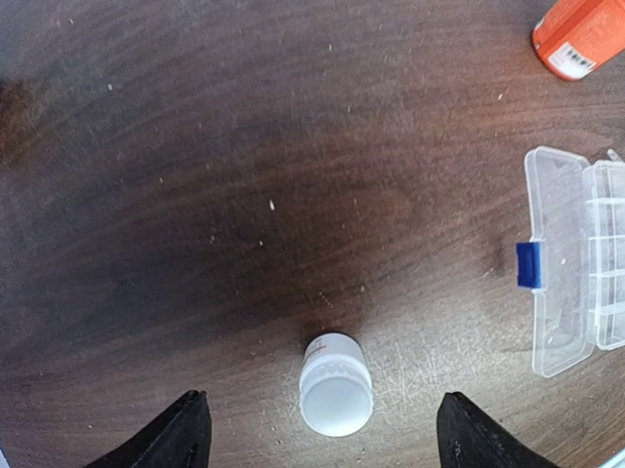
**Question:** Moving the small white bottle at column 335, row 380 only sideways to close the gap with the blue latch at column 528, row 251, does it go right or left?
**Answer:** Right

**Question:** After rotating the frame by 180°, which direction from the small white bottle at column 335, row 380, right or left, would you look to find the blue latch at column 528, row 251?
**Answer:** Left

